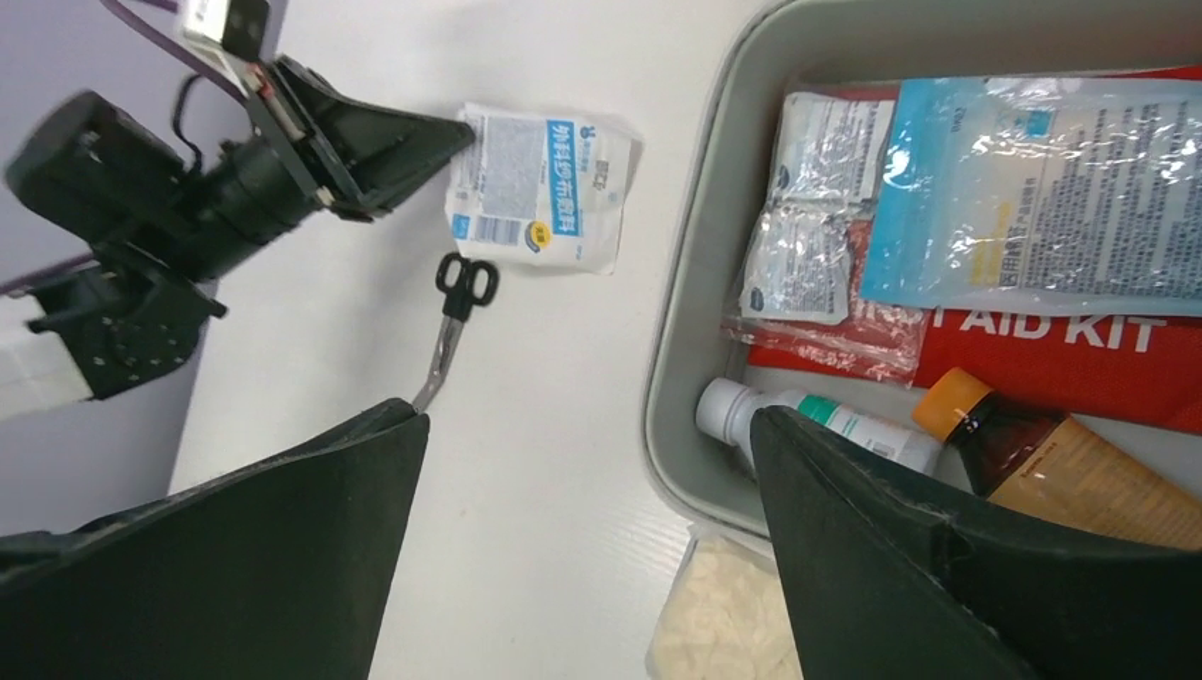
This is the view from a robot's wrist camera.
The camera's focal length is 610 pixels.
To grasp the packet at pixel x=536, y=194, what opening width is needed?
Approximately 11 cm.
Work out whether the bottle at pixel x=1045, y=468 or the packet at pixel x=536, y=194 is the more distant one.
The packet, it's more distant.
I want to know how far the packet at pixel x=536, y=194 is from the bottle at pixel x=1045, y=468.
Estimated: 30 cm.
